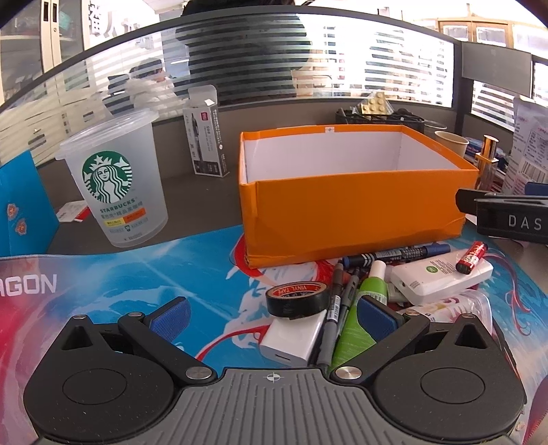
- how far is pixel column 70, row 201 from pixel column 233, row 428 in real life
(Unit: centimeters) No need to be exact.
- 72 cm.
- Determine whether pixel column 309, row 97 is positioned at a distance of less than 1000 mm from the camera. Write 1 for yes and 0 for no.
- 1
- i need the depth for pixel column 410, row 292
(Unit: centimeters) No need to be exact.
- 21 cm.
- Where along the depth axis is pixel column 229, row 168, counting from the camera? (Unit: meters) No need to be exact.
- 0.52 m.
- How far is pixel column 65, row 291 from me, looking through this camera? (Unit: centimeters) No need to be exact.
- 26 cm.
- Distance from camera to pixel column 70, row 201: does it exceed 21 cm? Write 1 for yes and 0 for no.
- 1
